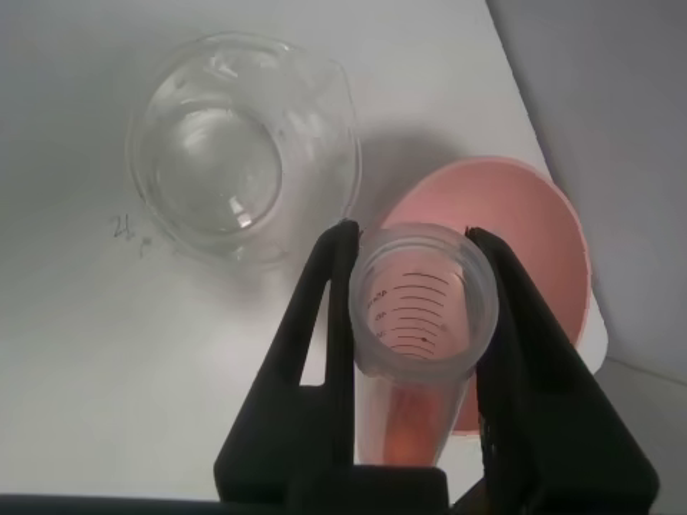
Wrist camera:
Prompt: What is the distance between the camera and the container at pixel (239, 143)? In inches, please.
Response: Roughly 10.3 inches from the viewpoint.

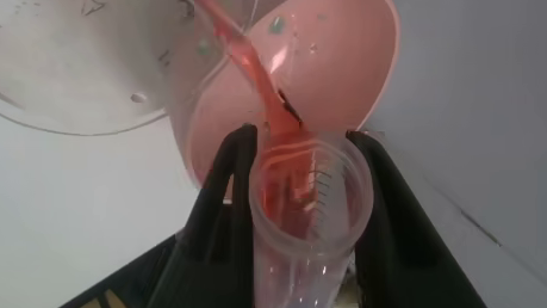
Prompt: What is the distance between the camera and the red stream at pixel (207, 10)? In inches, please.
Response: Roughly 8.9 inches from the viewpoint.

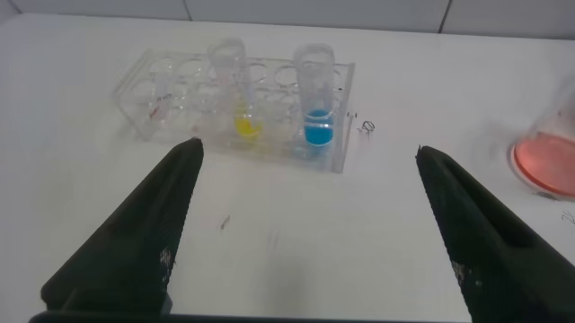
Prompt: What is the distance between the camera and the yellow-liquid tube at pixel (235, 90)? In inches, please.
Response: Roughly 10.5 inches from the viewpoint.

